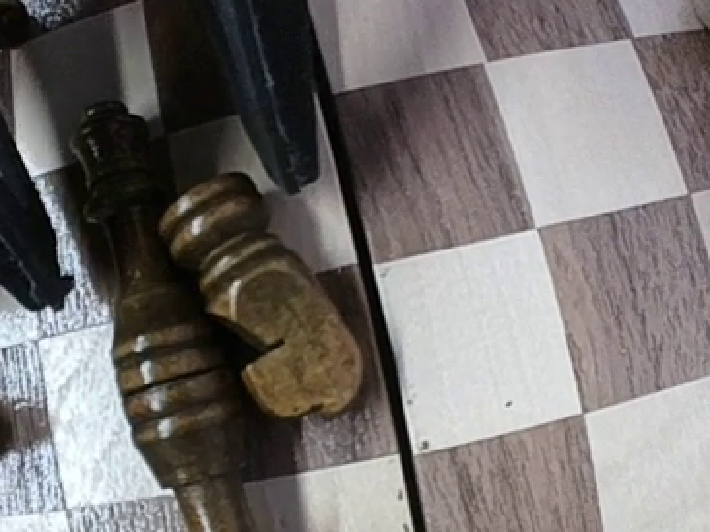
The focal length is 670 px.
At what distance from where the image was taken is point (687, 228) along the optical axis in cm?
10.7

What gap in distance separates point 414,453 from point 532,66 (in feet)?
0.227

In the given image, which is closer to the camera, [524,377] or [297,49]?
[297,49]

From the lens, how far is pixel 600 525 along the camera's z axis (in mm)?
99

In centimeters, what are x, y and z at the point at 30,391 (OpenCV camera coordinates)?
(-5.7, 2.2, 10.6)

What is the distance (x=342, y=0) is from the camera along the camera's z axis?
117 mm

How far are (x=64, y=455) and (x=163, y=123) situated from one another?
0.061m

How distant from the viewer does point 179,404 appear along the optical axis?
8.7cm

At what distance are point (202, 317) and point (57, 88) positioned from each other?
59 millimetres

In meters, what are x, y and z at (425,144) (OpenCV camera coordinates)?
(0.012, -0.020, 0.111)

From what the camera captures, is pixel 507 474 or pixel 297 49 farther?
pixel 507 474

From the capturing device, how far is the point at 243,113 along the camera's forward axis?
92mm

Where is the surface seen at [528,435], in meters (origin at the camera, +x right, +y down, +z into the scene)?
(0.028, 0.027, 0.102)

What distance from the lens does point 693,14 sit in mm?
115

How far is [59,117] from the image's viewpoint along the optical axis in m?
0.115

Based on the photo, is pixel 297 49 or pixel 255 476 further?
pixel 255 476

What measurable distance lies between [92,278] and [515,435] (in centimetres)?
7.6

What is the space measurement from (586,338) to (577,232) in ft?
0.058

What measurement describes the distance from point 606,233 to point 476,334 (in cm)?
2.8

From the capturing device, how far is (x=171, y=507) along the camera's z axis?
0.102m

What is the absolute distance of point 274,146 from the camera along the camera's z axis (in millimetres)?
88
